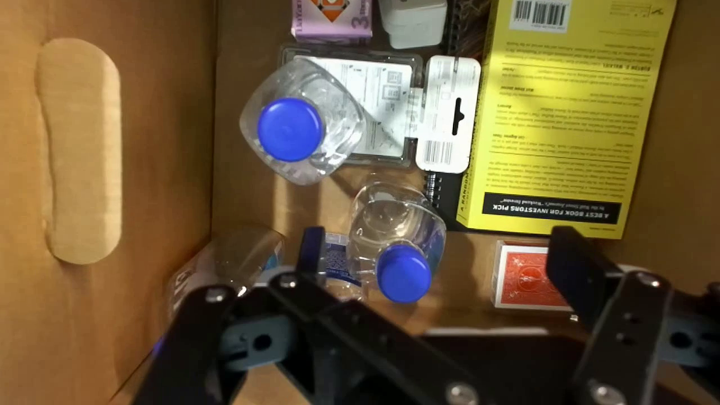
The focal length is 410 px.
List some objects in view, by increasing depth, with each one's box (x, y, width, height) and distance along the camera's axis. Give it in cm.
1. clear bottle: [240, 59, 127, 126], 18.6 cm
2. cardboard box: [0, 0, 720, 405], 21.1 cm
3. clear bottle: [347, 181, 99, 122], 29.5 cm
4. purple box: [291, 0, 81, 44], 30.9 cm
5. white plastic box: [378, 0, 69, 49], 31.7 cm
6. yellow book: [457, 0, 219, 238], 33.9 cm
7. clear bottle: [166, 226, 119, 93], 34.8 cm
8. clear plastic package: [280, 44, 144, 124], 35.3 cm
9. black spiral notebook: [425, 0, 66, 232], 35.8 cm
10. red playing card deck: [493, 242, 79, 70], 39.8 cm

